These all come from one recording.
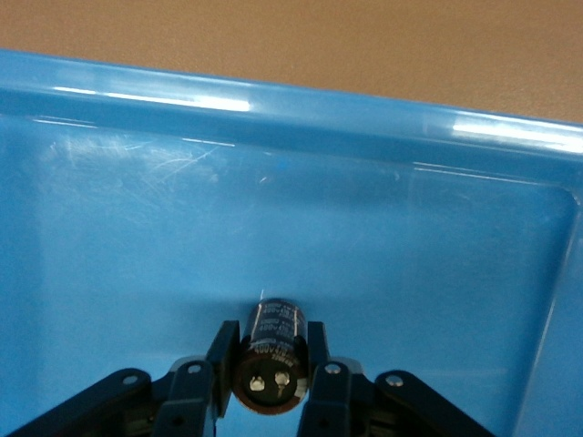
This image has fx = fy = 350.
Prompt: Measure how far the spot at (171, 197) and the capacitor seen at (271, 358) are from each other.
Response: ~88 mm

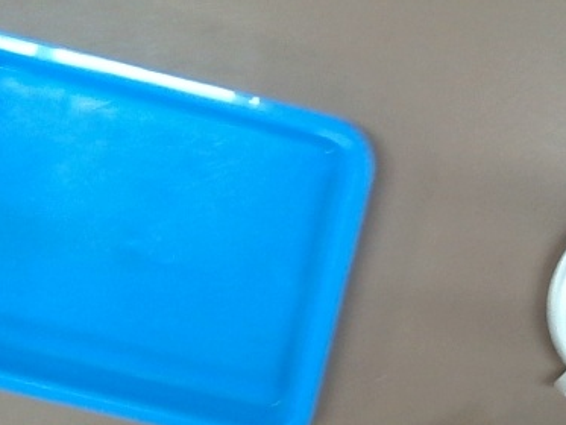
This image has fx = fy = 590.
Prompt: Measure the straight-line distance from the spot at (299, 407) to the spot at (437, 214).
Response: ~185 mm

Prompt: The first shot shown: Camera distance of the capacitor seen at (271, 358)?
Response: ~130 mm

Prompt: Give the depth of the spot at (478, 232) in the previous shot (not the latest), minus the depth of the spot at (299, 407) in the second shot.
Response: -279 mm

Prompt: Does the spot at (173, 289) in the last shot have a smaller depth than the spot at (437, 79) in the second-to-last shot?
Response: no

